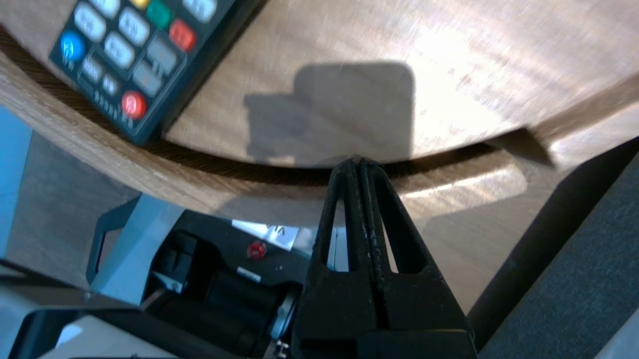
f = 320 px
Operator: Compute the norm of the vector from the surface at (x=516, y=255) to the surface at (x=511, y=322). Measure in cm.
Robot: approx. 15.8 cm
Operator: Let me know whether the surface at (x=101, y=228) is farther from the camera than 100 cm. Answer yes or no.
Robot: no
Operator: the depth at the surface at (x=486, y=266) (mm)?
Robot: approx. 686 mm
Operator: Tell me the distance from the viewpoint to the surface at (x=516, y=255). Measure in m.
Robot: approx. 0.671 m
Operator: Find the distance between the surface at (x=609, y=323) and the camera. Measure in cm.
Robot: approx. 40.5 cm
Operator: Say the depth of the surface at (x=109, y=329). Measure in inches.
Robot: approx. 11.8 in
